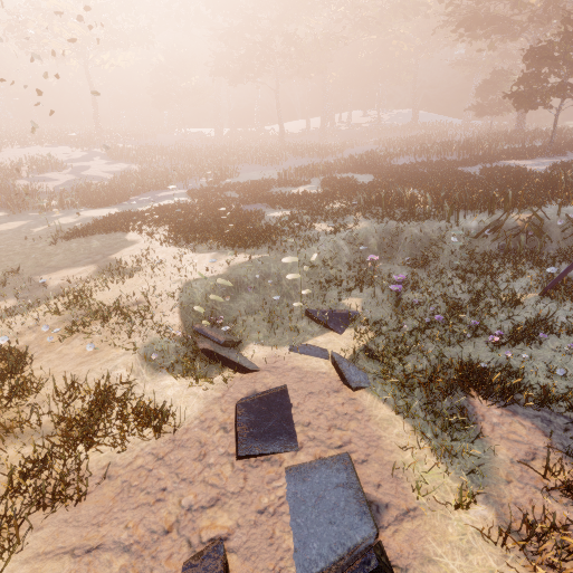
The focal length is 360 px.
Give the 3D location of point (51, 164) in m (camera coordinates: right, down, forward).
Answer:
(-23.39, -12.15, 33.93)

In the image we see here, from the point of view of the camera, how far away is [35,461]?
225 inches

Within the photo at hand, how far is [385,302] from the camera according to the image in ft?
35.7

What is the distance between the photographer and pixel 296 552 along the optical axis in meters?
4.79

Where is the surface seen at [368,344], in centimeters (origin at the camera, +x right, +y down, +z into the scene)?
(189, 135, 854)

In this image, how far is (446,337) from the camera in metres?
8.73

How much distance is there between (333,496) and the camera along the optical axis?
212 inches

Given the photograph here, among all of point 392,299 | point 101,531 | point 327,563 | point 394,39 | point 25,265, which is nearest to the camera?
point 327,563

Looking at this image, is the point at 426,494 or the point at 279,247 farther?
the point at 279,247

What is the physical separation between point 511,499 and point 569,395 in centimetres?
265

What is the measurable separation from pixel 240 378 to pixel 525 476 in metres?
5.23

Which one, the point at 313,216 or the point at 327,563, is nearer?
the point at 327,563

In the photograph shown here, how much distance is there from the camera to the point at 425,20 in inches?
2246

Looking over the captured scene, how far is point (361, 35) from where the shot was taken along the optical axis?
55.4 m

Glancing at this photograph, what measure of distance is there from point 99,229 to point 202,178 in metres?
19.6

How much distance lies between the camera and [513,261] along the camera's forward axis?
502 inches

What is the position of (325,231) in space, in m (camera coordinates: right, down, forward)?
(1.47, -2.12, 13.75)

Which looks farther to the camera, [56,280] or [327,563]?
[56,280]

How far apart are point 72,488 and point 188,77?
61357 mm

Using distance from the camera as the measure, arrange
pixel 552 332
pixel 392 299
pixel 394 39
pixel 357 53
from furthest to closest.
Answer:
pixel 357 53 > pixel 394 39 > pixel 392 299 > pixel 552 332

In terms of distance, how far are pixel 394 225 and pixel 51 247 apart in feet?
51.2

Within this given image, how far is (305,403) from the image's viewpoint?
285 inches

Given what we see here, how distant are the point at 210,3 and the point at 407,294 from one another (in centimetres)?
4941
